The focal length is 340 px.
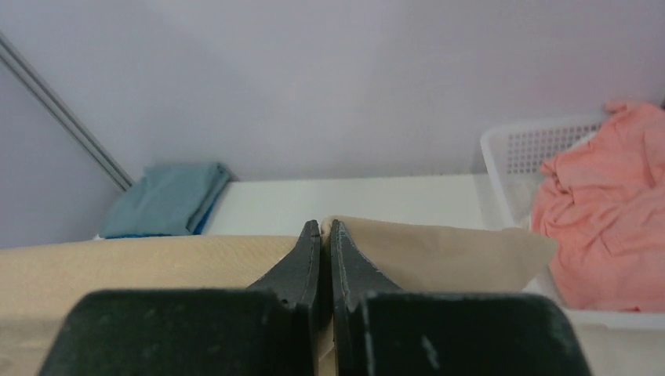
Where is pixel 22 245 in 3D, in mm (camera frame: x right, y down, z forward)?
(-684, 125, 745)

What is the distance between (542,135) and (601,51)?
0.465 ft

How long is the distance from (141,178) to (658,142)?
1028 millimetres

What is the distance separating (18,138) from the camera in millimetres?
736

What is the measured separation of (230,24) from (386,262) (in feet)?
1.815

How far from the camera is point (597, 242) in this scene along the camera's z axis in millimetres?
450

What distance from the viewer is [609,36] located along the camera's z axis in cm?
47.0

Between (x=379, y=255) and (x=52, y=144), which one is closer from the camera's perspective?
(x=379, y=255)

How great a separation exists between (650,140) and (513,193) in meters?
0.193

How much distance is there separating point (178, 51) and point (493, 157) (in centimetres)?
60.2

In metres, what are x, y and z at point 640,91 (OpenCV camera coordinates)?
(0.473, -0.150, 0.513)

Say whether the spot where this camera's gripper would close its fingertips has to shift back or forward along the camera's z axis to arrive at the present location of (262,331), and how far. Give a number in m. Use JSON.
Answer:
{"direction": "back", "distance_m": 0.116}

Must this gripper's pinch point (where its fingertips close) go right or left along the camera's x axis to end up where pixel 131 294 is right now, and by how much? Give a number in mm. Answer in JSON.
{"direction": "left", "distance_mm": 19}

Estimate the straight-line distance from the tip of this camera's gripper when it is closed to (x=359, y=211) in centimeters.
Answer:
52.9

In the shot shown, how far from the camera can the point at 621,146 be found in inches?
20.11

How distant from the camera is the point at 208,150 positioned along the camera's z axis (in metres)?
0.807

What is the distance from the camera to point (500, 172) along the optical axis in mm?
595

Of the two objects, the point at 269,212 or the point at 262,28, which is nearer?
the point at 262,28

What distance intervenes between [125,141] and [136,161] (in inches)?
2.67

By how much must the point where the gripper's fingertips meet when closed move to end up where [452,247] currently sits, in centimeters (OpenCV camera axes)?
(6.5, 1.3, 2.8)

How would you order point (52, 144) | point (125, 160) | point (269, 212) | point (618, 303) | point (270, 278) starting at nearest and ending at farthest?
1. point (270, 278)
2. point (618, 303)
3. point (269, 212)
4. point (52, 144)
5. point (125, 160)

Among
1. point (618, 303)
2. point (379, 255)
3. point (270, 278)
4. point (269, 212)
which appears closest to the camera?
point (270, 278)

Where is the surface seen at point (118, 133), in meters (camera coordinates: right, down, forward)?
(-0.525, -0.139, 0.833)

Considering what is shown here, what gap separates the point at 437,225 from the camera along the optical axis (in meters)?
0.602

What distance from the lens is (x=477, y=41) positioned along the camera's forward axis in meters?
0.509

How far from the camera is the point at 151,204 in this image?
771mm

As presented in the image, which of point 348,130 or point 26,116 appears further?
point 26,116
